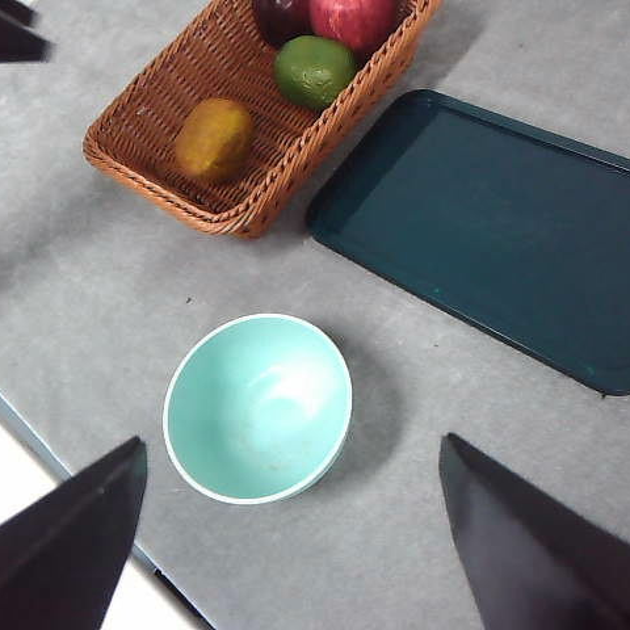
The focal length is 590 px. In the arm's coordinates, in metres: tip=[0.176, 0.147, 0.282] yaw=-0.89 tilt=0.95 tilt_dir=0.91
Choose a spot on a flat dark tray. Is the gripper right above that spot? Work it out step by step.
Flat dark tray: pixel (519, 225)
Where the gripper would land: (427, 594)
Offset right in the picture ≈ 0.092 m
Offset up in the picture ≈ 0.234 m
Picture right, in the arm's axes = (cos(yaw), sin(yaw)) = (cos(-0.89), sin(-0.89)) = (0.629, -0.777)
Picture up, in the arm's axes = (-sin(yaw), cos(yaw)) = (0.777, 0.629)
Move = offset right × picture right + offset up × picture up = 0.092 × (0.629, -0.777) + 0.234 × (0.777, 0.629) = (0.240, 0.076) m
Target = tip + move = (0.176, 0.147) + (0.240, 0.076) = (0.416, 0.223) m
Length of the move = √(0.240² + 0.076²) = 0.252 m
Lined up (within 0.02 m)? 0.252 ≥ 0.02, so no
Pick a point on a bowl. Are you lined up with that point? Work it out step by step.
Bowl: pixel (255, 407)
Where the gripper would land: (427, 594)
Offset right in the picture ≈ -0.101 m
Offset up in the picture ≈ 0.117 m
Picture right, in the arm's axes = (cos(yaw), sin(yaw)) = (cos(-0.89), sin(-0.89)) = (0.629, -0.777)
Picture up, in the arm's axes = (-sin(yaw), cos(yaw)) = (0.777, 0.629)
Move = offset right × picture right + offset up × picture up = -0.101 × (0.629, -0.777) + 0.117 × (0.777, 0.629) = (0.027, 0.152) m
Target = tip + move = (0.176, 0.147) + (0.027, 0.152) = (0.203, 0.299) m
Length of the move = √(0.027² + 0.152²) = 0.154 m
Lined up (within 0.02 m)? 0.154 ≥ 0.02, so no
